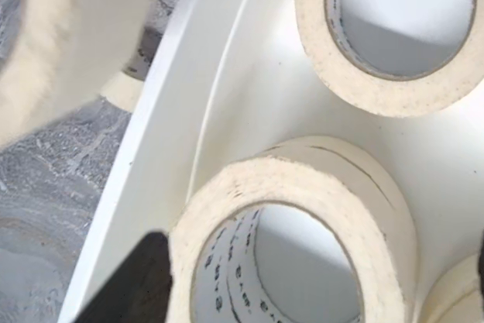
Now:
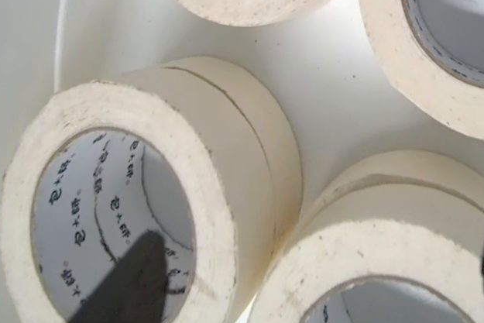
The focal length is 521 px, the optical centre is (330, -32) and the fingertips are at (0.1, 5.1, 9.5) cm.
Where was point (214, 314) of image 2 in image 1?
out of view
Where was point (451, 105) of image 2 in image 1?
out of view
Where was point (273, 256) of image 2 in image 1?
out of view
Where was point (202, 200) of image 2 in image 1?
[373, 280]
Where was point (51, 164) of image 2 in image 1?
[216, 231]
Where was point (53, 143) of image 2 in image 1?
[222, 211]
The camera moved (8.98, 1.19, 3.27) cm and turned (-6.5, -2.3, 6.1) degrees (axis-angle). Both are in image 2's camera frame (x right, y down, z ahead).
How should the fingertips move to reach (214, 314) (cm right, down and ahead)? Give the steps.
Match in image 1: out of view, so can't triangulate
Depth by eye ~ 19.9 cm
Right of the camera ~ -4.4 cm
Down from the camera ~ 12.3 cm
From the fingertips = (right, down, depth) - fingertips = (-4.4, 12.3, 19.9) - (0.1, 5.1, 9.5) = (-4.5, 7.2, 10.4) cm
Would closing now pinch that exact spot? no
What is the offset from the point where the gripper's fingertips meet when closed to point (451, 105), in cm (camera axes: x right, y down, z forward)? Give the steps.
Match in image 1: out of view, so can't triangulate
Depth by eye ~ 21.0 cm
Right of the camera ~ 4.9 cm
Down from the camera ~ 5.2 cm
From the fingertips = (right, down, depth) - fingertips = (4.9, 5.2, 21.0) - (0.1, 5.1, 9.5) = (4.8, 0.1, 11.5) cm
Would closing now pinch that exact spot? no
